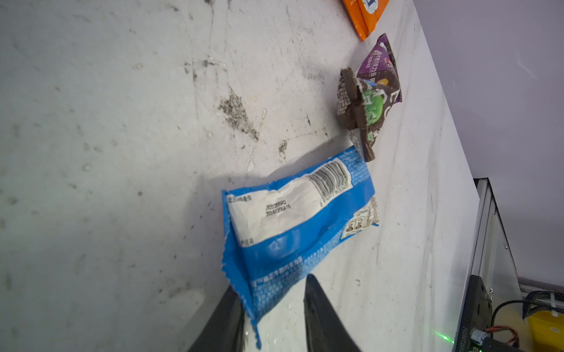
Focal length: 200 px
Checking: how far is point (97, 254) from my camera right now? Use centimeters. approx. 7.3 cm
How far away from the viewer does point (160, 178) sit? Use centimeters. approx. 8.7 cm
How much distance separates the camera from point (119, 20)? Use centimeters. approx. 8.5 cm
What distance is point (172, 148) from the camera at? Use centimeters. approx. 9.1 cm
Please tell me the depth of point (129, 224) as seen from the camera. Use centimeters. approx. 7.9 cm
If I'm looking through this camera, how far away is point (456, 283)? Use centimeters. approx. 25.9 cm
